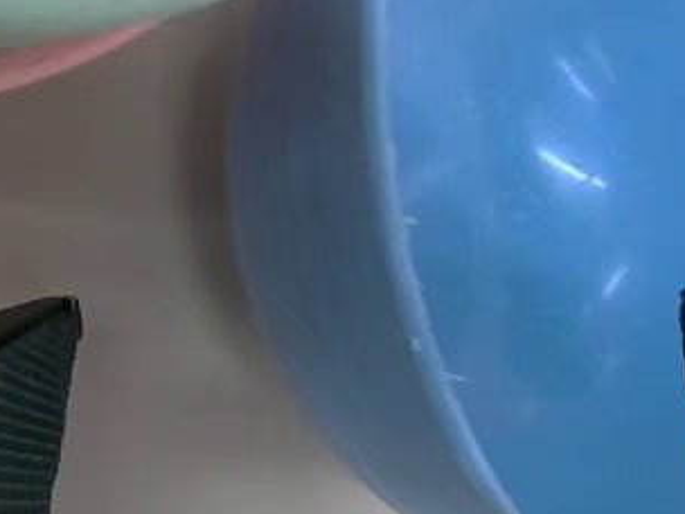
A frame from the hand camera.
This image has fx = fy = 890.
Work out how far the spot at (122, 161) is from the spot at (32, 312).
A: 8 centimeters
B: 5 centimeters
C: 3 centimeters

B: 5 centimeters

Compute the depth of the spot at (1, 23) in camera coordinates.
A: 4 centimeters
B: 6 centimeters

B: 6 centimeters

how much farther is the spot at (485, 3) compared to the spot at (122, 161)
A: 4 centimeters
B: 6 centimeters

B: 6 centimeters

Identify whichever of the spot at (10, 14) and the spot at (70, 323) lies farther from the camera.
A: the spot at (10, 14)
B: the spot at (70, 323)

B: the spot at (70, 323)

Estimate the distance that separates the spot at (251, 490) and the spot at (10, 14).
A: 21 centimeters
B: 10 centimeters

B: 10 centimeters

Camera distance of the spot at (251, 490)?
A: 24 centimeters
B: 9 centimeters
C: 15 centimeters
D: 5 centimeters

C: 15 centimeters

From this vantage point, how far off is the spot at (32, 312)?
A: 19 centimeters
B: 9 centimeters
C: 2 centimeters
D: 4 centimeters

B: 9 centimeters

Using depth, how far is the spot at (70, 323) from the spot at (1, 23)?
A: 4 centimeters
B: 8 centimeters

A: 4 centimeters

